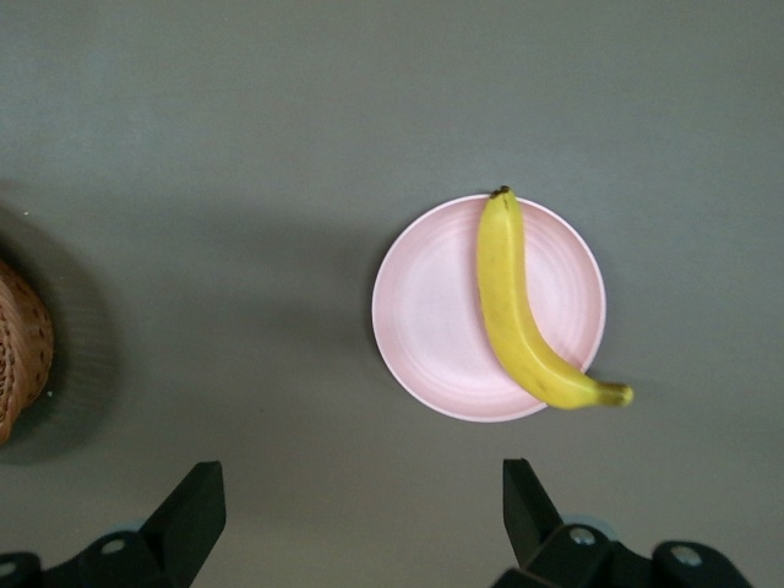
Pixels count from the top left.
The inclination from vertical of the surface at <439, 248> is 80°.
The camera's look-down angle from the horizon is 81°.
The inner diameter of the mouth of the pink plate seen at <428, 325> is 18.5 centimetres.
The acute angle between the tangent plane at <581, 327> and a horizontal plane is 20°.
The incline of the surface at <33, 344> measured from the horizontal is 68°.
